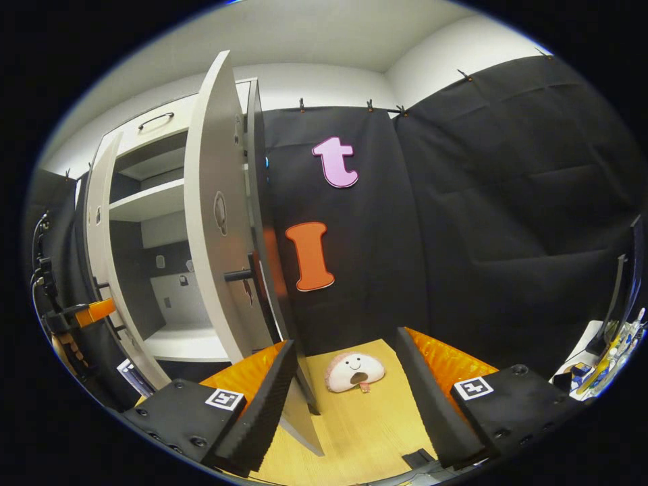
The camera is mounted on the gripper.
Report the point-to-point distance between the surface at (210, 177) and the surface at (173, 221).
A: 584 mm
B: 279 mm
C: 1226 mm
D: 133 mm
A
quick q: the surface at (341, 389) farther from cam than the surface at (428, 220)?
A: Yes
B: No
B
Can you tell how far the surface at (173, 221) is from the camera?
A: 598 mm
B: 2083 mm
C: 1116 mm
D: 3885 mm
A
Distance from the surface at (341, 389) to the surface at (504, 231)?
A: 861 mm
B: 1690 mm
A
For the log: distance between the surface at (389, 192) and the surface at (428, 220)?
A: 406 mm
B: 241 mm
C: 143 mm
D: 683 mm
B
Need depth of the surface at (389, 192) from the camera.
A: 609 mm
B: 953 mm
B
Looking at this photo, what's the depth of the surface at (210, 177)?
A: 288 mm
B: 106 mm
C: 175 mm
C
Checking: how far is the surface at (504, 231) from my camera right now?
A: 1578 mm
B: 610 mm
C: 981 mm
B
